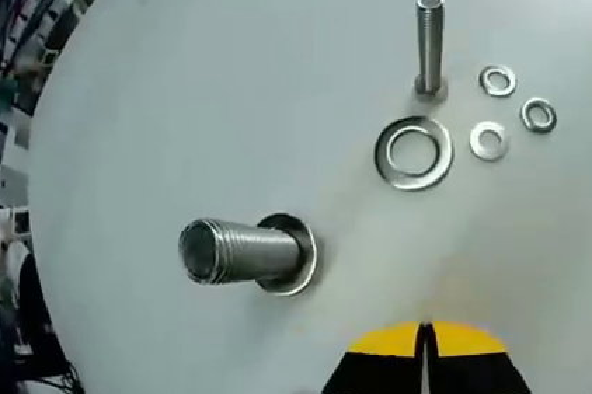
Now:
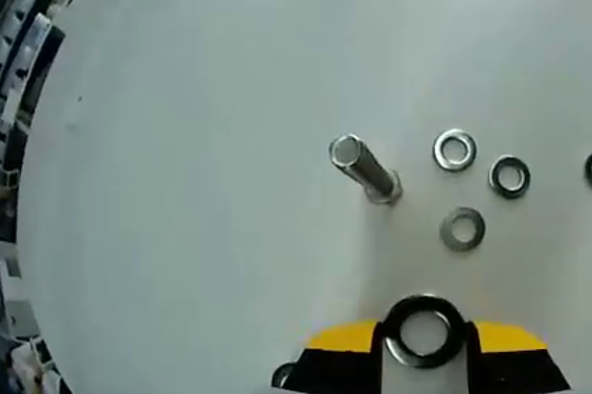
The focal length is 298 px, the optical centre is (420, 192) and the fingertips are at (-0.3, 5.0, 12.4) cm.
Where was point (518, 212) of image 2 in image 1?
[539, 147]
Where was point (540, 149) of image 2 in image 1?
[571, 105]
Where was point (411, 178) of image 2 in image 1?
[457, 88]
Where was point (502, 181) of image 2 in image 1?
[532, 116]
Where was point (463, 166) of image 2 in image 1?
[502, 95]
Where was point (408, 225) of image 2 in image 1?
[442, 124]
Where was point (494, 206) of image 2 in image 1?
[520, 134]
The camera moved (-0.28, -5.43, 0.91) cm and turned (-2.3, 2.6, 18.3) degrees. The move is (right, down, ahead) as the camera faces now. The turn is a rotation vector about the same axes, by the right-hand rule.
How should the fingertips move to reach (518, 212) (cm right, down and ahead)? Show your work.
Match in image 1: (539, 147)
Lens distortion: small
Without the rotation = (539, 147) rotated by (2.3, -2.6, -18.3) degrees = (503, 103)
Parallax in y = 103 − 212 = -109 px
Pixels from centre = 103 − 192 = -89 px
Depth = (focal length × move down − pixels from centre × move ahead) / parallax = (298 × (-5.43) − (-89) × 0.91) / (-109) = (-1618.14 − (-80.99)) / (-109) = -1537.15 / (-109) = 14.1 cm
Right of the camera ≈ 4.8 cm
Down from the camera ≈ 1.0 cm
From the fingertips = (right, down, depth) − fingertips = (4.8, 1.0, 14.1) − (-0.3, 5.0, 12.4) = (5.1, -4.0, 1.7) cm
Between the fingers? no
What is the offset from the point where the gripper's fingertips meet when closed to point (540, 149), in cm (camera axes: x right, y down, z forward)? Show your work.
Match in image 1: (571, 105)
Lens distortion: too large to triangulate
Depth by eye ≈ 13.5 cm
Right of the camera ≈ 5.8 cm
Down from the camera ≈ -2.1 cm
From the fingertips = (right, down, depth) − fingertips = (5.8, -2.1, 13.5) − (-0.3, 5.0, 12.4) = (6.1, -7.1, 1.1) cm
Between the fingers? no
